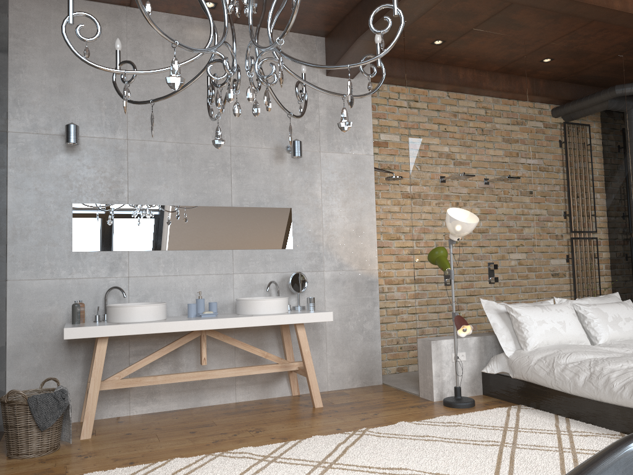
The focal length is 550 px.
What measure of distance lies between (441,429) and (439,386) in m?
0.87

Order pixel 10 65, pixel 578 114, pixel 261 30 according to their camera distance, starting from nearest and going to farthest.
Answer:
1. pixel 10 65
2. pixel 261 30
3. pixel 578 114

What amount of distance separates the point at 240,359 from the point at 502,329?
2.24m

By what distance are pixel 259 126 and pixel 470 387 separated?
2.94 metres

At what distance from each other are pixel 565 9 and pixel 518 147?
133 cm

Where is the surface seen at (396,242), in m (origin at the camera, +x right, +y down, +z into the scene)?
(0.87, 0.05, 5.95)

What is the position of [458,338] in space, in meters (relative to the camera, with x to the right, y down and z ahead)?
(1.21, 0.86, 4.65)

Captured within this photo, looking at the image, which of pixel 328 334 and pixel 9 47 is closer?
pixel 9 47

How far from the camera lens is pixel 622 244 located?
581 cm

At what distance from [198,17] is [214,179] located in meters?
1.43

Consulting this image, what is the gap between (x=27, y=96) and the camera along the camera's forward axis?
4249 mm

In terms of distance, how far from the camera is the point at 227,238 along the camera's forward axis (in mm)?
4778

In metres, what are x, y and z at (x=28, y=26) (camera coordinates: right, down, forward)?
(-2.25, -1.65, 4.29)

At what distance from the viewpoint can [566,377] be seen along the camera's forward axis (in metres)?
3.88

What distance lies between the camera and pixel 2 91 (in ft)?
12.8

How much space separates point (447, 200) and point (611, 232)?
2.09 m

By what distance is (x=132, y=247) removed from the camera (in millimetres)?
4466

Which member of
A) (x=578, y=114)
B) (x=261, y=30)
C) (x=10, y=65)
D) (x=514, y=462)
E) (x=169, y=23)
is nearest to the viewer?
(x=514, y=462)

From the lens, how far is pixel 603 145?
5809mm

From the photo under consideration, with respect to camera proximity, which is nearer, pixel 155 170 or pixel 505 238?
pixel 155 170

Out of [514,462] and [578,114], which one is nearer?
[514,462]

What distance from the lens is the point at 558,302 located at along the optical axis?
5120 millimetres

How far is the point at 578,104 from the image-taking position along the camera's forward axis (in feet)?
18.7
